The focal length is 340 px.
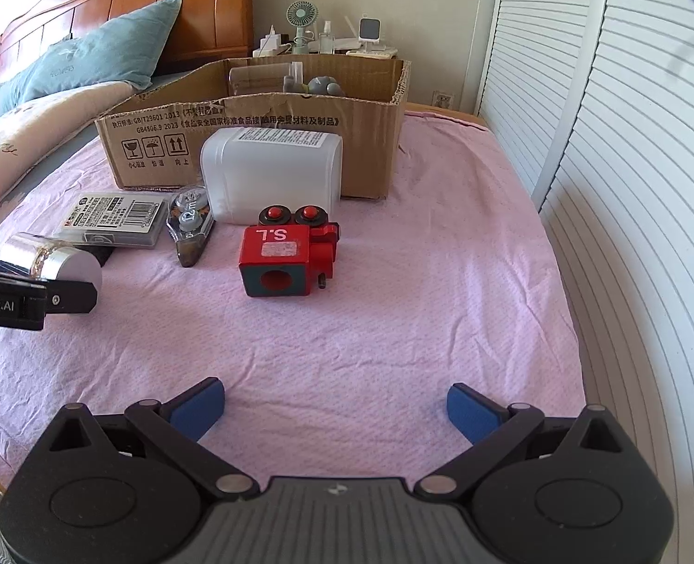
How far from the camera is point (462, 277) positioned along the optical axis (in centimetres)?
20.5

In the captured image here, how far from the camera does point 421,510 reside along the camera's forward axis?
0.05m

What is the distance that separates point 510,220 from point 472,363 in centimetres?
13.9

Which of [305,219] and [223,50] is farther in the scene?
[223,50]

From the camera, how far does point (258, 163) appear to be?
19.1 centimetres

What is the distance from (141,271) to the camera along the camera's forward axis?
0.20m

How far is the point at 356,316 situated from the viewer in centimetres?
18.2

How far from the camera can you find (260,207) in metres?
0.21

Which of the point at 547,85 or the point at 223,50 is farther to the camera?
the point at 223,50

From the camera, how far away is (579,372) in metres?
0.16

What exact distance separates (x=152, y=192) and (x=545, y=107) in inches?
30.73

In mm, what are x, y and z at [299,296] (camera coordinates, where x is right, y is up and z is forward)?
(-26, -8, 190)

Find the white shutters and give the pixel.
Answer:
(627,171)

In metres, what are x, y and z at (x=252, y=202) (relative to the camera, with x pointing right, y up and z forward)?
(-0.060, 0.051, 0.209)

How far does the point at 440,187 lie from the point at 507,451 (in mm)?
247

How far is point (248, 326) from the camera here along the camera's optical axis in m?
0.17

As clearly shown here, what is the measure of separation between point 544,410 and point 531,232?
149 mm

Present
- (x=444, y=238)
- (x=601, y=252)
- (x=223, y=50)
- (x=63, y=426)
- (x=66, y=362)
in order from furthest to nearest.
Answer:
(x=223, y=50) → (x=601, y=252) → (x=444, y=238) → (x=66, y=362) → (x=63, y=426)
